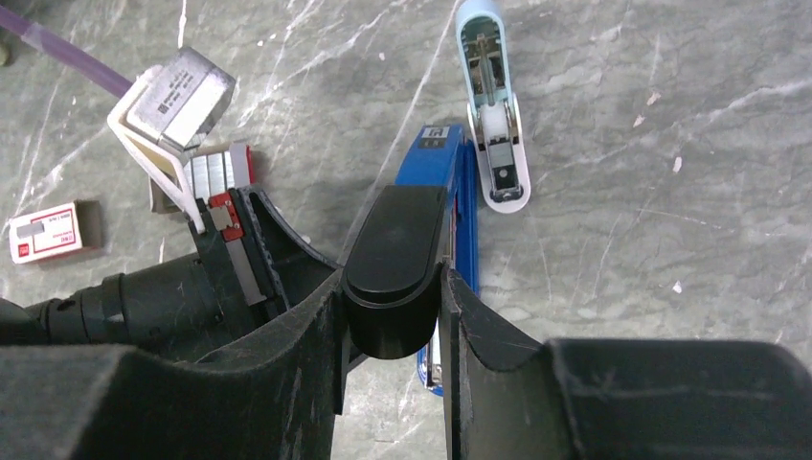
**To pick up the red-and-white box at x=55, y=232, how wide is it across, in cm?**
Around 3.8 cm.

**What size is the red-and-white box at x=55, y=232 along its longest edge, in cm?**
Around 7.3 cm.

